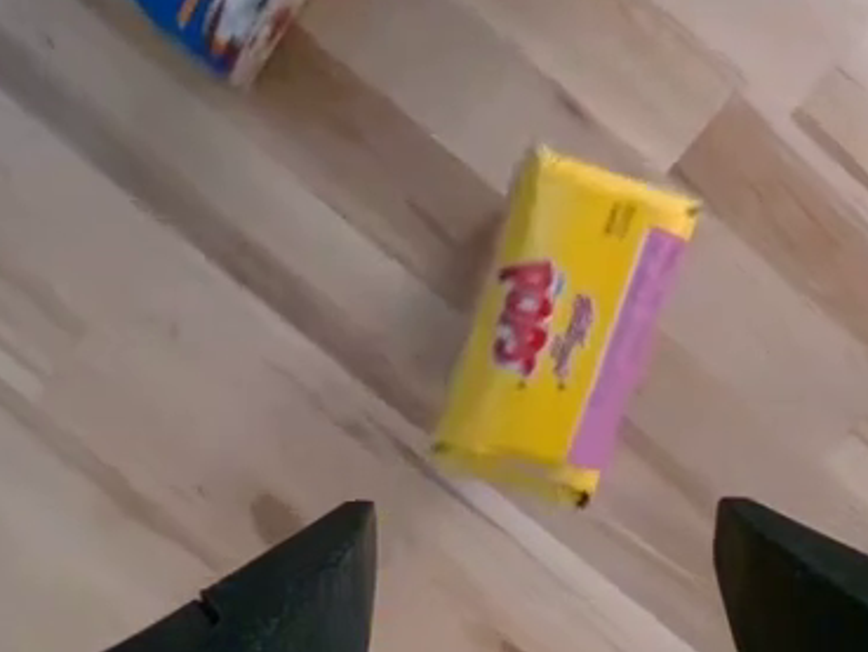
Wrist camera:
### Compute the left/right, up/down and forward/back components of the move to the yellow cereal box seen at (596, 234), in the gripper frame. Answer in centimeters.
right by 1.3 centimeters, up by 3.2 centimeters and forward by 6.8 centimeters

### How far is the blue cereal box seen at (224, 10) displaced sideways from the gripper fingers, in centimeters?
left by 9.0 centimeters

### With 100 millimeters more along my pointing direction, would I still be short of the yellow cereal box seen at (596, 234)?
no

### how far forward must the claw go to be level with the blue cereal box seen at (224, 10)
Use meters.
around 0.163 meters

